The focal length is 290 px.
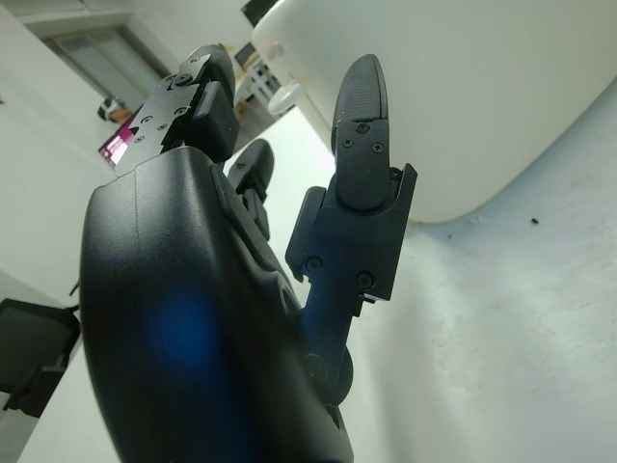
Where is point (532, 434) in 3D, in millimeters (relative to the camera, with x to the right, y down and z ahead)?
(89, 81, 107)

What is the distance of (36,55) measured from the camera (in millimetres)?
2313

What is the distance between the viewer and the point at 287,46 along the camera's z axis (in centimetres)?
14.3

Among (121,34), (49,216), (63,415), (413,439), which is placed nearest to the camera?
(413,439)

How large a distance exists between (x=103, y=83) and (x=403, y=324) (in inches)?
151.99

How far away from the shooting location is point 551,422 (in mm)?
105

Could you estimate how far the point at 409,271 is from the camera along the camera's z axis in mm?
190

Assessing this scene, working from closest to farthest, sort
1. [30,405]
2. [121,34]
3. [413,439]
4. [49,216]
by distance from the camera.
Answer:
[413,439]
[30,405]
[49,216]
[121,34]

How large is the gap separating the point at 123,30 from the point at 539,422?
473.6 centimetres

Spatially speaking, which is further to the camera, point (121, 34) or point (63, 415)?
point (121, 34)

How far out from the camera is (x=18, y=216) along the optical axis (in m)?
1.842

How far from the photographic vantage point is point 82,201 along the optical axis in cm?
222.7

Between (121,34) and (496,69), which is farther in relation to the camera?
(121,34)

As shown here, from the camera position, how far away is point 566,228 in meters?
0.146

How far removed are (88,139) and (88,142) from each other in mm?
29

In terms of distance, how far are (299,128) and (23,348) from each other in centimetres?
141.0

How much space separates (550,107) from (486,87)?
0.047m

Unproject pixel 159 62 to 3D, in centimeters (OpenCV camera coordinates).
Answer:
(-181.3, -207.1, 365.6)

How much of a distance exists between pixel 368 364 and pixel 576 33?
0.717ft

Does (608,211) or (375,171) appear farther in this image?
(608,211)

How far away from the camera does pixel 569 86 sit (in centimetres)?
16.0

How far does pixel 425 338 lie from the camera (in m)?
0.157

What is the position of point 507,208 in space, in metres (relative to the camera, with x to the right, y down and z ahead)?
(0.126, -0.009, 0.173)
